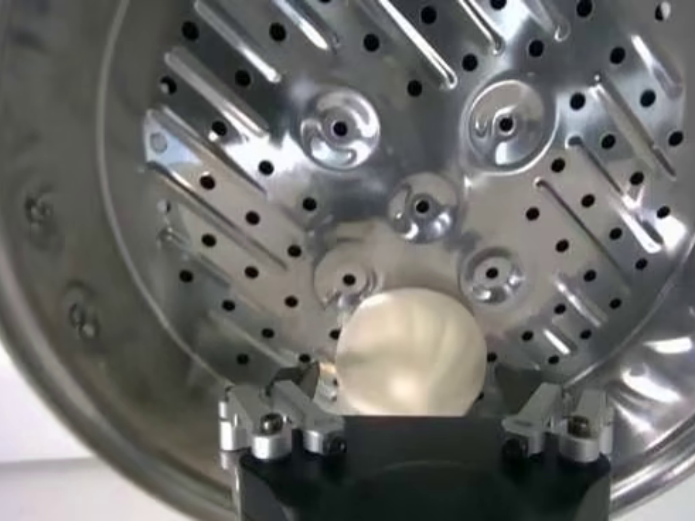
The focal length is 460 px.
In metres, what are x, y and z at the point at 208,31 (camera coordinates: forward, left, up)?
(0.187, 0.054, 0.090)

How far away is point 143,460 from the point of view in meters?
0.184

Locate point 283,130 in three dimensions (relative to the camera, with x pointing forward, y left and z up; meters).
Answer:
(0.203, 0.027, 0.056)

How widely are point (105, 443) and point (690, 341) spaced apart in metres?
0.257

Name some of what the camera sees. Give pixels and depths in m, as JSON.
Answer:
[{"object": "baozi", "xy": [409, 354], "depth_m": 0.235}]

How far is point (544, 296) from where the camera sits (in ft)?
0.767

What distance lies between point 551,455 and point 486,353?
10.8 centimetres

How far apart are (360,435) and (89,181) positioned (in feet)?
0.487

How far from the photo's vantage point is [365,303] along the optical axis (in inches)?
9.20

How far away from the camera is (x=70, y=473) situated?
0.496 metres

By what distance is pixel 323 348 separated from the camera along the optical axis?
253 millimetres

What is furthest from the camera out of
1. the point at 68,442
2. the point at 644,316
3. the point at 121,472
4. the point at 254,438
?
the point at 68,442

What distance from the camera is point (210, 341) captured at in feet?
0.826

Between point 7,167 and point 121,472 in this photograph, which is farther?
point 121,472

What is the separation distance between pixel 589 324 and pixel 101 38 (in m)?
0.256

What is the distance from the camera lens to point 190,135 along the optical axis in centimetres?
20.5

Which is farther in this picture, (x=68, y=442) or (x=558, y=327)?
(x=68, y=442)

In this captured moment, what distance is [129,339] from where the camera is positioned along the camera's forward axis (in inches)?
8.57
